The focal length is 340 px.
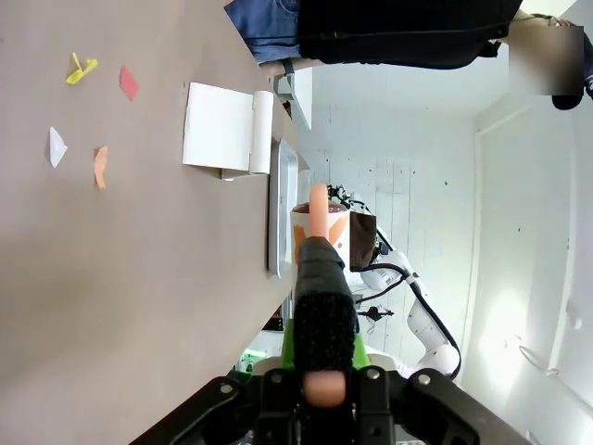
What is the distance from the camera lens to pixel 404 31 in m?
0.609

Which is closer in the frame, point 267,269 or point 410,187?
point 267,269

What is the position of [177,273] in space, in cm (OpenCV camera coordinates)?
(-14.0, 5.3, 37.4)

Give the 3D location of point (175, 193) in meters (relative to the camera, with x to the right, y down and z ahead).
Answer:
(-0.137, -0.039, 0.361)

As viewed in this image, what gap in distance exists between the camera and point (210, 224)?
0.470m

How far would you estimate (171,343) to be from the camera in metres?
0.356

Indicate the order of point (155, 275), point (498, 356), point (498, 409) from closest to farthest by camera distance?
point (155, 275), point (498, 409), point (498, 356)

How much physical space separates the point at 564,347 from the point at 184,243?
295.4cm

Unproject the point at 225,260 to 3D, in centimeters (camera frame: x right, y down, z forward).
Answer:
(-11.6, 5.4, 53.6)

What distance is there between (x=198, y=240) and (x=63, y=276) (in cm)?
23.9

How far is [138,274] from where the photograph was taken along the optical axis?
294 millimetres

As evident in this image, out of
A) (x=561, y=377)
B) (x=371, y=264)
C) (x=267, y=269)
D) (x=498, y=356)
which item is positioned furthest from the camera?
(x=498, y=356)

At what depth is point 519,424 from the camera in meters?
2.312

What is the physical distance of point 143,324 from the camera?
0.298 m

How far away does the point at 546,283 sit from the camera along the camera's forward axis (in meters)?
2.402

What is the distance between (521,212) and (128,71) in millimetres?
3651

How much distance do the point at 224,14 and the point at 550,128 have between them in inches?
123.45

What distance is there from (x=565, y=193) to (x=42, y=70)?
3175mm

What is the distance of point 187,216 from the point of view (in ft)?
1.295

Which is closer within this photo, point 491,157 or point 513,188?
point 513,188

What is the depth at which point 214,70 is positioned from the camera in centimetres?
44.1

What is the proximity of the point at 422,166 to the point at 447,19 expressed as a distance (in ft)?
12.442

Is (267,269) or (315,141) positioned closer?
(267,269)
